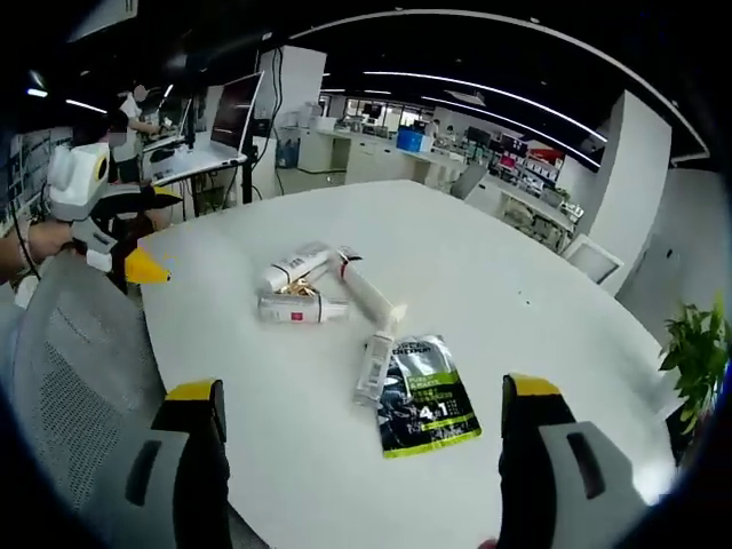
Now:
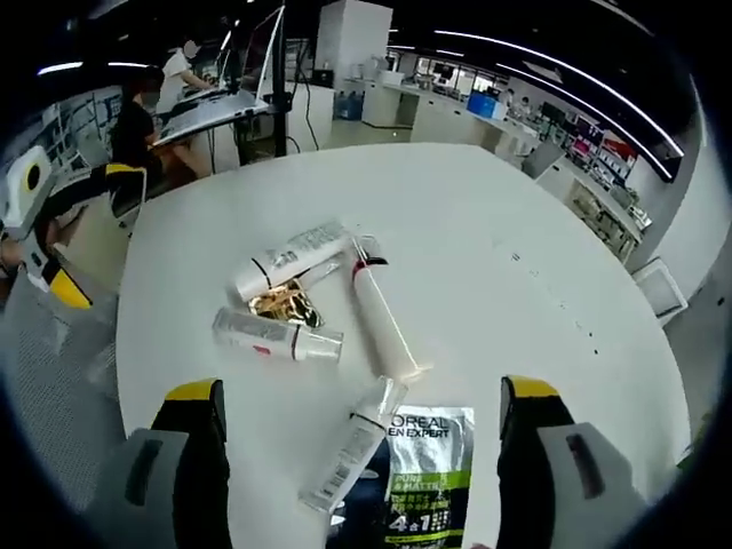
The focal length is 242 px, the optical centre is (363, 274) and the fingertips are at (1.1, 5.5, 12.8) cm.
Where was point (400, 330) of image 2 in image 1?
[382, 294]
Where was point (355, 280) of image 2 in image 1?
[343, 273]
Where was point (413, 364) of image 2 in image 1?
[394, 305]
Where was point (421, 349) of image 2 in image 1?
[398, 300]
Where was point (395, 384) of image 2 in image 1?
[390, 319]
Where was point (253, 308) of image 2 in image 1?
[283, 293]
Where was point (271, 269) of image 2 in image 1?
[289, 269]
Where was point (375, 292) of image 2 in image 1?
[359, 276]
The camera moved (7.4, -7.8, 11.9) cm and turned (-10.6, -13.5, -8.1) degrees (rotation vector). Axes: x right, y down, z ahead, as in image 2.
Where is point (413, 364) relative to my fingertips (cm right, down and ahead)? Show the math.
Same point in image 1: (394, 305)
Lens distortion: small
With the camera's turn undone = (394, 305) rotated by (10.6, 13.5, 8.1) degrees = (453, 269)
Parallax in y = 269 - 364 = -95 px
Pixels from centre = 269 - 274 = -5 px
Depth = (focal length × move down - pixels from centre × move ahead) / parallax = (242 × (-7.8) - (-5) × 11.9) / (-95) = (-1887.6 - (-59.5)) / (-95) = -1828.1 / (-95) = 19.2 cm
Right of the camera ≈ 4.3 cm
Down from the camera ≈ 7.7 cm
Offset = (right, down, depth) - fingertips = (4.3, 7.7, 19.2) - (1.1, 5.5, 12.8) = (3.2, 2.2, 6.4) cm
Between the fingers? no
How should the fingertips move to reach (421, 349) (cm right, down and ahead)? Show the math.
Same point in image 1: (398, 300)
Lens distortion: small
With the camera's turn undone = (398, 300) rotated by (10.6, 13.5, 8.1) degrees = (458, 264)
Parallax in y = 264 - 349 = -85 px
Pixels from centre = 264 - 274 = -10 px
Depth = (focal length × move down - pixels from centre × move ahead) / parallax = (242 × (-7.8) - (-10) × 11.9) / (-85) = (-1887.6 - (-119)) / (-85) = -1768.6 / (-85) = 20.8 cm
Right of the camera ≈ 5.3 cm
Down from the camera ≈ 6.9 cm
Offset = (right, down, depth) - fingertips = (5.3, 6.9, 20.8) - (1.1, 5.5, 12.8) = (4.2, 1.4, 8.0) cm
Between the fingers? no
